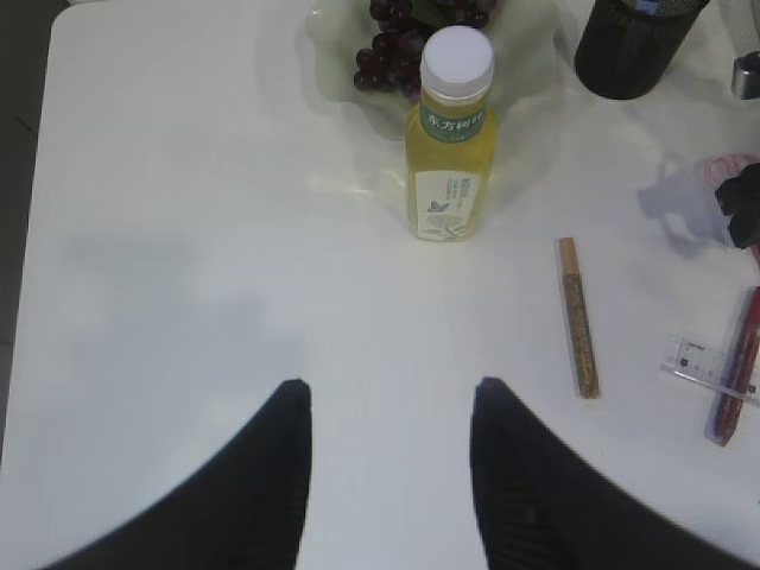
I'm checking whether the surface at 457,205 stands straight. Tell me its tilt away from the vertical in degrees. roughly 0°
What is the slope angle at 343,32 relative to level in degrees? roughly 48°
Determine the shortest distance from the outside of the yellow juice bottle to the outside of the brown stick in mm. roughly 73 mm
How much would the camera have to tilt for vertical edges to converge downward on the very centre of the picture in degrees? roughly 18°
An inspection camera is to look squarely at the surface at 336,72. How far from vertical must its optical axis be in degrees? roughly 45°
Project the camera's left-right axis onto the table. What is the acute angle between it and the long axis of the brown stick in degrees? roughly 88°
